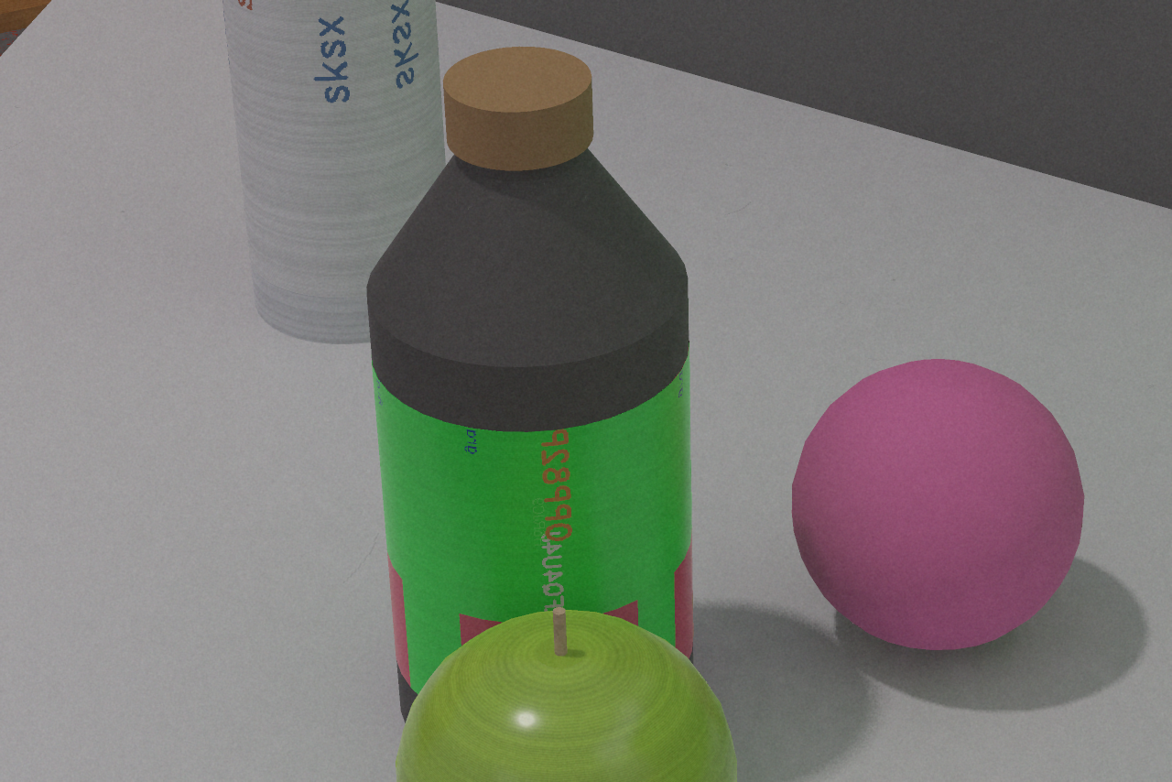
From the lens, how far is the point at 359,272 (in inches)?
31.19

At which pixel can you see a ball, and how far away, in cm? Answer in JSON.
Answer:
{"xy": [938, 505], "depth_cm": 63.7}

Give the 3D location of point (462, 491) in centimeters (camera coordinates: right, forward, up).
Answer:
(-2.5, 60.4, -2.1)

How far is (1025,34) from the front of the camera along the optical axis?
33.74 inches

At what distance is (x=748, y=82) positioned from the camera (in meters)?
0.928

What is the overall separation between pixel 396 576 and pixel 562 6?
366 mm

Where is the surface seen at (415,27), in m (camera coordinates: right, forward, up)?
(-0.045, 0.767, 0.096)

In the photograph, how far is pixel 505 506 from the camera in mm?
603

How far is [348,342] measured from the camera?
0.804 m

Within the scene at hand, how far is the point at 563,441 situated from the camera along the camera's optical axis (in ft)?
1.951

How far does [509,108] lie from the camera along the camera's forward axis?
576 millimetres

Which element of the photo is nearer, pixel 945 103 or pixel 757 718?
pixel 757 718

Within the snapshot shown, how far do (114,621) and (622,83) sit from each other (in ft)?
1.013

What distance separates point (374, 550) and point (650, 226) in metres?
0.148

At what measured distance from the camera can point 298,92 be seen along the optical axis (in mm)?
764

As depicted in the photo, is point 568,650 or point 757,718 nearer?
point 568,650

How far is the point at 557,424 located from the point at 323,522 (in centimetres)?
15.4

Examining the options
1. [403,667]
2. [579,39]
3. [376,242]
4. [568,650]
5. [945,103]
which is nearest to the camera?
[568,650]
